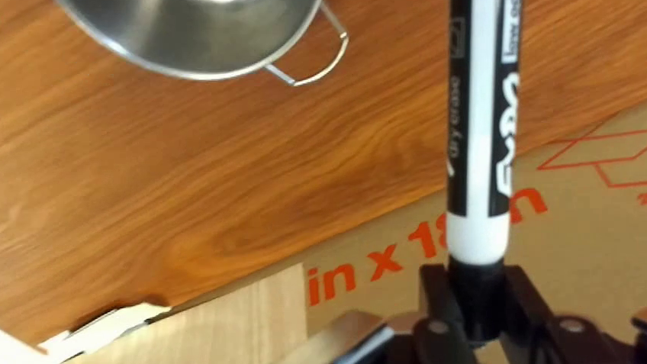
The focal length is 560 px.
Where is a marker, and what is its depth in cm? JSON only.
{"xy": [468, 172], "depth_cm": 14.5}
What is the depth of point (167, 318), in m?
0.406
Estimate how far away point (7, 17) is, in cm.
25.5
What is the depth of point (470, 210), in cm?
14.9
